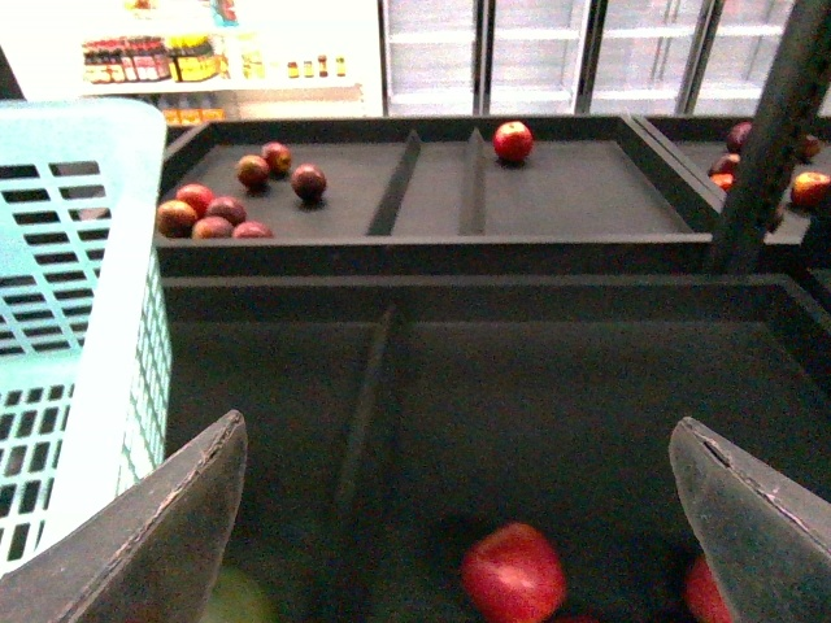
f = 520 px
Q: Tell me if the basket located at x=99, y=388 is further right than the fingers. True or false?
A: false
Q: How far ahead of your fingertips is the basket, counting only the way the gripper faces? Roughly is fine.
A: 73 mm
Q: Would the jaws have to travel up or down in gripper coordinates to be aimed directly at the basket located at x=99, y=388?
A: down
